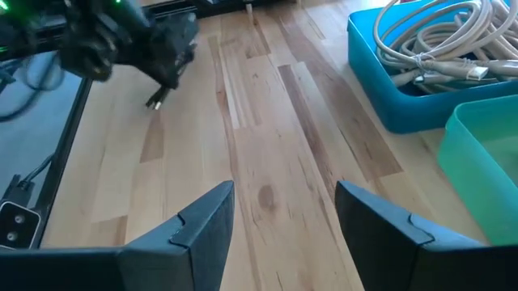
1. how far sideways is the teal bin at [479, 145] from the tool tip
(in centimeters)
Right 16.9 centimeters.
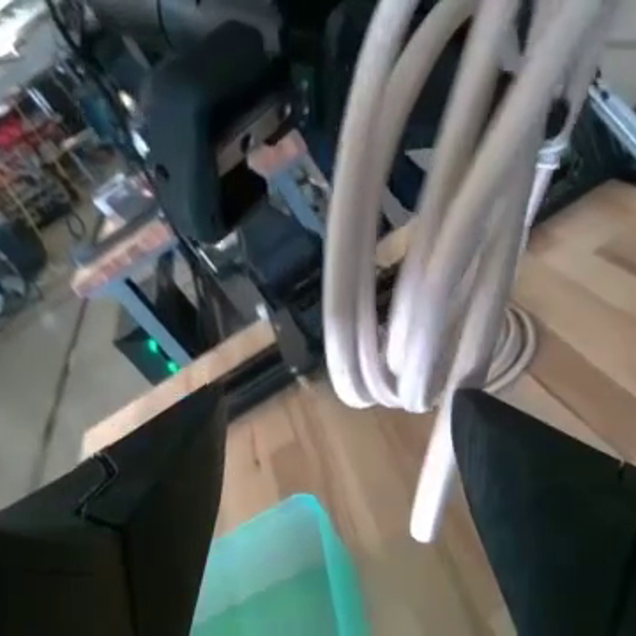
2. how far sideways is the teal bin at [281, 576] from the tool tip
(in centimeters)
Left 2.3 centimeters.
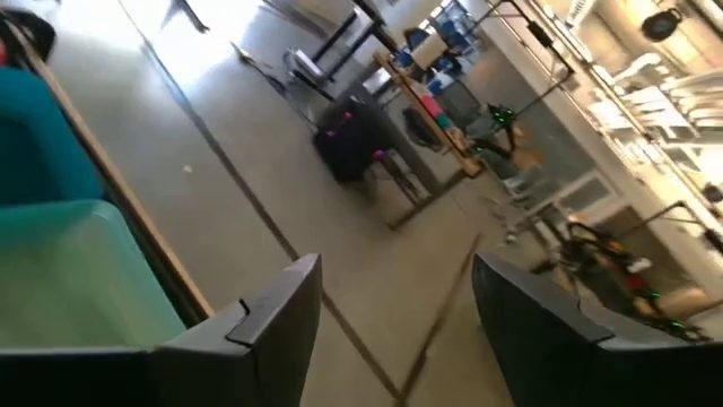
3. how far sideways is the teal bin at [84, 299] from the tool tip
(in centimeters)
Left 30.8 centimeters.
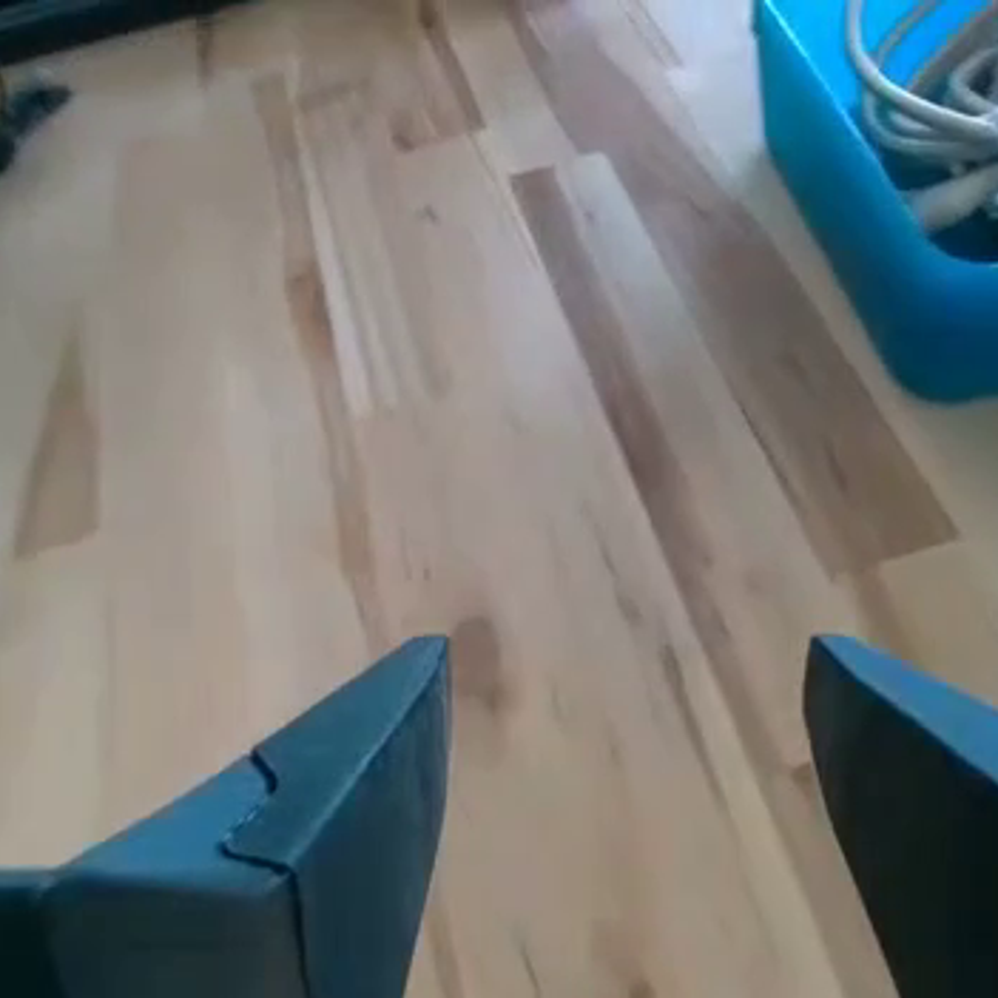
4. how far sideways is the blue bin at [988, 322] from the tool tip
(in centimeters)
Right 11.7 centimeters.
